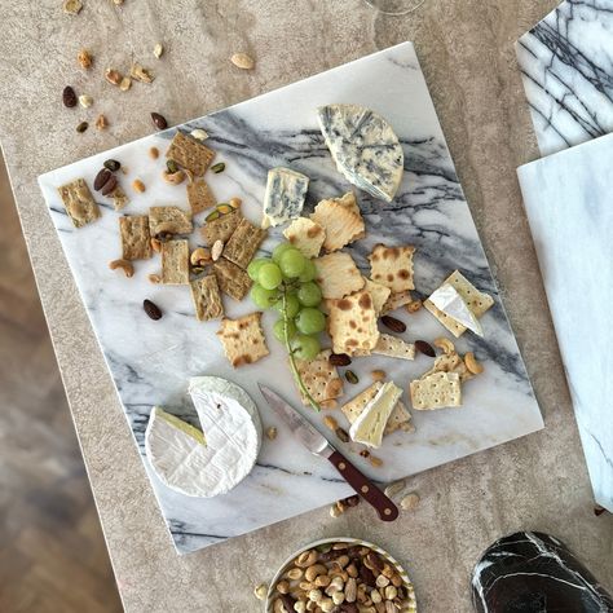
How far is the brie wedge at (375, 417) from where the picture was taken?
46.1 inches, roughly.

I'd like the distance from the camera to the white marble board at (199, 349).
46.5 inches.

Give the depth of the bunch of green grapes relative to the camera.
The camera is 44.3 inches from the bunch of green grapes.

Which object, the blue cheese wedge at (364, 148) or point (57, 437), has more distance to the camera?
That would be point (57, 437).

How much distance separates the camera from the cheese knife?
About 46.3 inches.

How much distance separates the camera from point (189, 401)?
Maybe 46.7 inches.

